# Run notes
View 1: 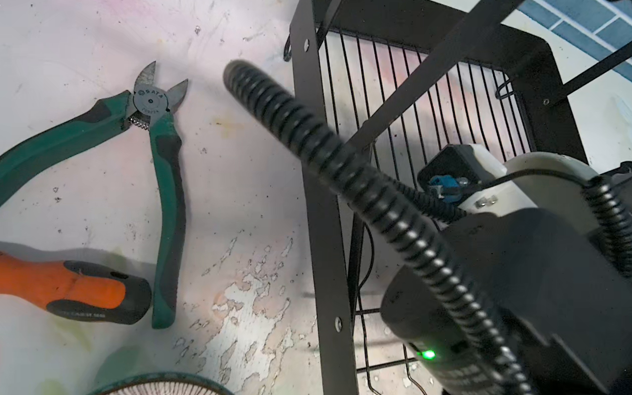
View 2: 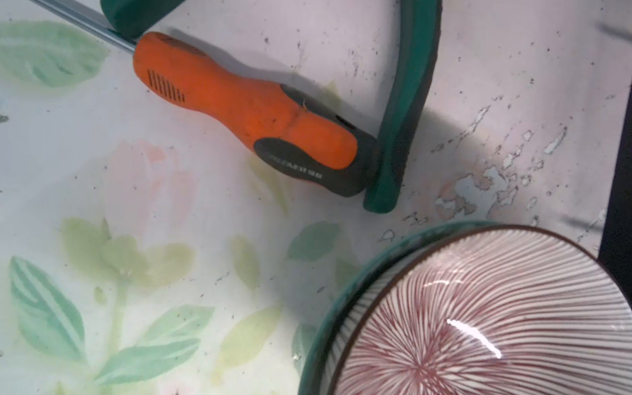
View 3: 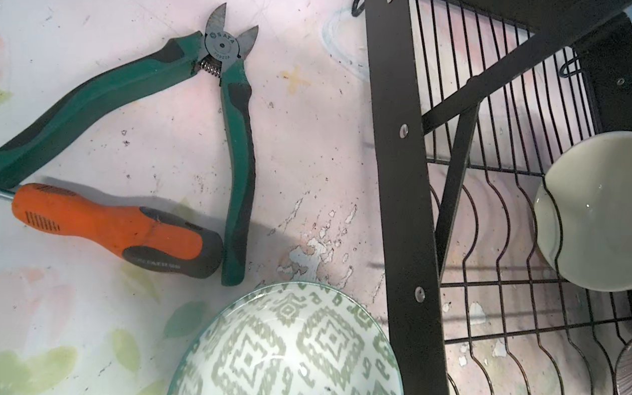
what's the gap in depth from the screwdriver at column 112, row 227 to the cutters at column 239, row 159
about 42 mm
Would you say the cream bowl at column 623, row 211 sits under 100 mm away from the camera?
no
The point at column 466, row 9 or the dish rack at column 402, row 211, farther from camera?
the point at column 466, row 9
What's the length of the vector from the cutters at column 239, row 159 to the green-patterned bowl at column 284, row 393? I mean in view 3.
about 137 mm
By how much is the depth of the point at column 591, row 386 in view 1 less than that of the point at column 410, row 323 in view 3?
110 mm
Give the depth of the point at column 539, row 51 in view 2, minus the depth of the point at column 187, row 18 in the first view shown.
-130 mm
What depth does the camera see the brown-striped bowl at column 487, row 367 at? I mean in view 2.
about 137 mm
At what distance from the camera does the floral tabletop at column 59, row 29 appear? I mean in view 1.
about 259 mm
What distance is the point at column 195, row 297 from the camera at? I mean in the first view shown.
about 229 mm
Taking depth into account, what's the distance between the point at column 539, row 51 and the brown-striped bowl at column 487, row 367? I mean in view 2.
about 144 mm
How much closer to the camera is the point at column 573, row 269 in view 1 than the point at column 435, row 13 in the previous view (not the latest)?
45 mm
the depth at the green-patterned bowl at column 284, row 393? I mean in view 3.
about 198 mm
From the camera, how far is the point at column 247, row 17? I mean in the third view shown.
about 266 mm
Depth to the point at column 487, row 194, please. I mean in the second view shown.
about 168 mm
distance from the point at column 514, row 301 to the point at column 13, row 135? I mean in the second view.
about 213 mm
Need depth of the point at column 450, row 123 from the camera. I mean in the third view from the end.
about 379 mm
